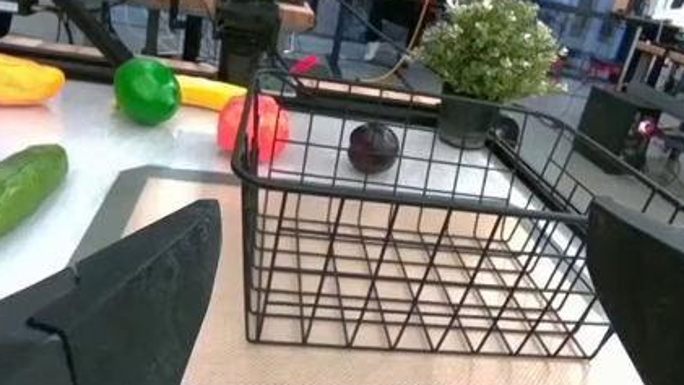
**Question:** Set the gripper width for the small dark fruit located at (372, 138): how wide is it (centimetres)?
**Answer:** 5.5

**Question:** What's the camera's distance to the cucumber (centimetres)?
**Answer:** 35.5

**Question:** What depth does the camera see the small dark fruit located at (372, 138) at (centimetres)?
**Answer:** 57.2

